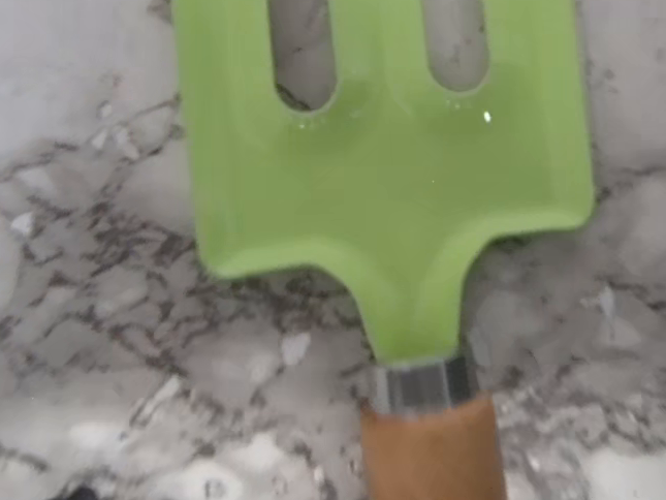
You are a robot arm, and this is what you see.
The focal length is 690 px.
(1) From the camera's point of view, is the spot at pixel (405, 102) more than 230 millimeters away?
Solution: No
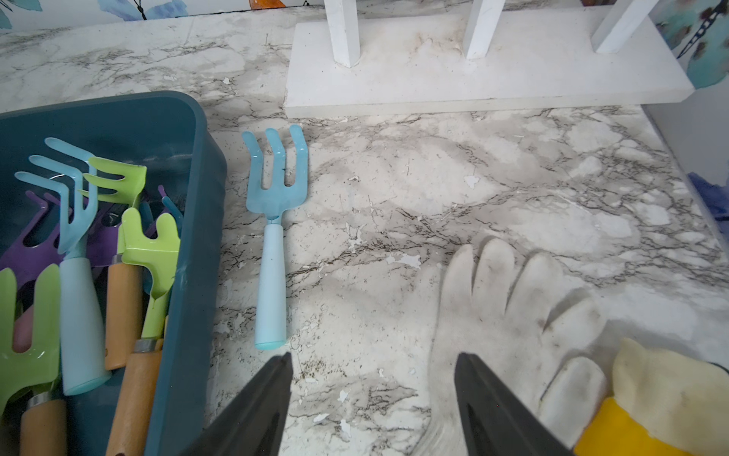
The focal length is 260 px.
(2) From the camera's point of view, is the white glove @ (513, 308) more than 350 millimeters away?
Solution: No
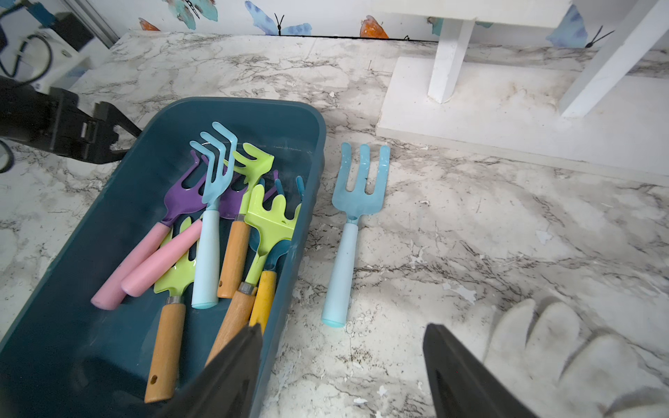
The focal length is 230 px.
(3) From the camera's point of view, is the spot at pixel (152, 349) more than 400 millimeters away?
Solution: No
